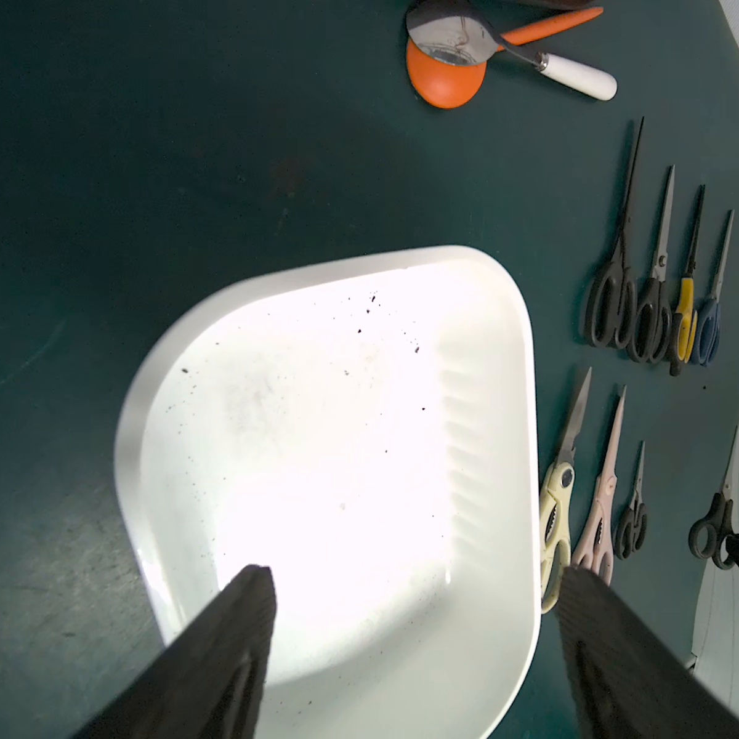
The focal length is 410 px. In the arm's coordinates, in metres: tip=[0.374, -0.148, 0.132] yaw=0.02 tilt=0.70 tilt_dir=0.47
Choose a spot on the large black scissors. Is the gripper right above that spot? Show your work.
Large black scissors: pixel (611, 294)
Going straight down, the gripper lands at: (265, 440)
Gap right in the picture: about 0.263 m
Gap up in the picture: about 0.055 m
Picture right, in the arm's axes = (cos(yaw), sin(yaw)) = (cos(0.02), sin(0.02)) = (1.000, 0.020)
Picture up, in the arm's axes = (-sin(yaw), cos(yaw)) = (-0.020, 1.000)
Move = gap right * picture right + gap up * picture up = 0.263 * (1.000, 0.020) + 0.055 * (-0.020, 1.000) = (0.262, 0.060) m
New position = tip + move = (0.374, -0.148) + (0.262, 0.060) = (0.636, -0.088) m
Distance to move = sqrt(0.262^2 + 0.060^2) = 0.269 m
Lined up (within 0.02 m)? 0.269 >= 0.02, so no
